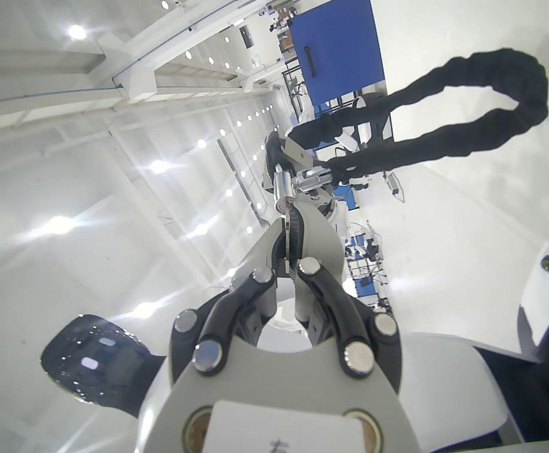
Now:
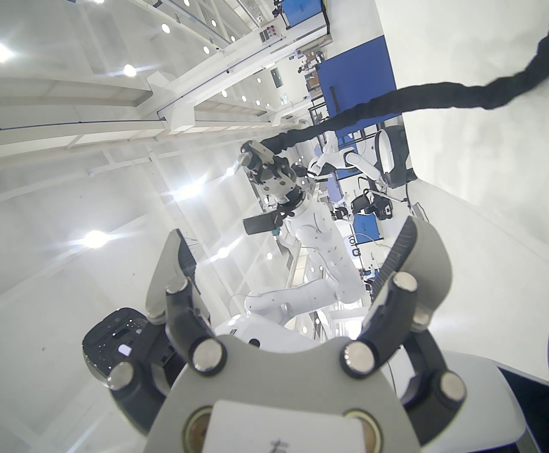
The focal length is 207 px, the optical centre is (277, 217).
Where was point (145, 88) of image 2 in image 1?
[96, 51]
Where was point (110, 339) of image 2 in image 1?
[74, 349]
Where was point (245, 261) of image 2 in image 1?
[225, 237]
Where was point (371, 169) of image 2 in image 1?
[348, 139]
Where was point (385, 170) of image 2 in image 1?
[362, 141]
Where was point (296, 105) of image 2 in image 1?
[269, 69]
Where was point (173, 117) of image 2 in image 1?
[131, 84]
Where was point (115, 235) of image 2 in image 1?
[81, 219]
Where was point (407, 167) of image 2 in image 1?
[384, 137]
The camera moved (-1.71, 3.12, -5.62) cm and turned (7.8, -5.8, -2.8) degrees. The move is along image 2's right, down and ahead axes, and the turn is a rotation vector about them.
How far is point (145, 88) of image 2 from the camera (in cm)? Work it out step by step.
Same point in image 1: (96, 51)
Lens distortion: too large to triangulate
Depth: about 411.8 cm
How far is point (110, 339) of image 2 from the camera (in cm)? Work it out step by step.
Same point in image 1: (74, 349)
Lens distortion: too large to triangulate
Depth: about 48.6 cm
